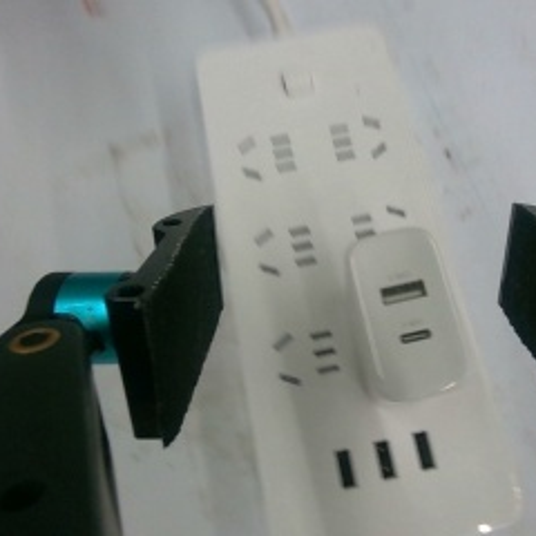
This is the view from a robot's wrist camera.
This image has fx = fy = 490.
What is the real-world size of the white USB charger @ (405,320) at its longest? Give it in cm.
6.3 centimetres
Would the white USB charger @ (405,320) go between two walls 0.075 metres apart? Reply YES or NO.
YES
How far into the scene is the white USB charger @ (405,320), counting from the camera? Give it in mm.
176 millimetres
